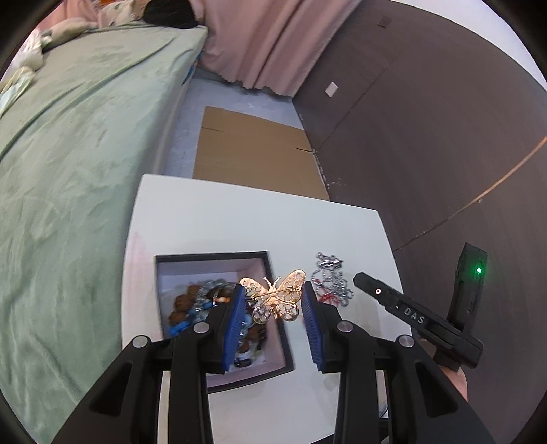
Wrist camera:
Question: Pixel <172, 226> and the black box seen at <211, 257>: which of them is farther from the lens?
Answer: pixel <172, 226>

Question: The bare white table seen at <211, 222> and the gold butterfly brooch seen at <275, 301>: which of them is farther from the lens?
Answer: bare white table

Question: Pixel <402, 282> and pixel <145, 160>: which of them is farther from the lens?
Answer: pixel <402, 282>

